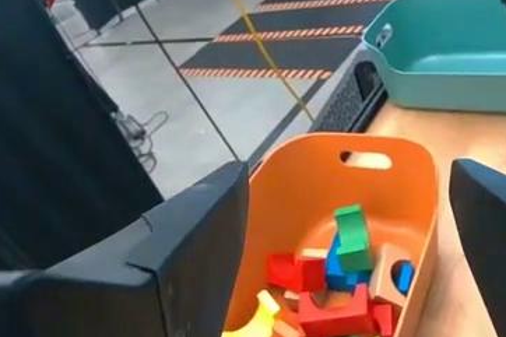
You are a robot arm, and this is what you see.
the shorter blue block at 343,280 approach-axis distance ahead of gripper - 26.5 cm
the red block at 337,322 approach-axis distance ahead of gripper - 19.6 cm
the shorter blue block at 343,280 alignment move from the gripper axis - right 2.0 cm / down 25.7 cm
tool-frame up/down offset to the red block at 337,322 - down 24.1 cm
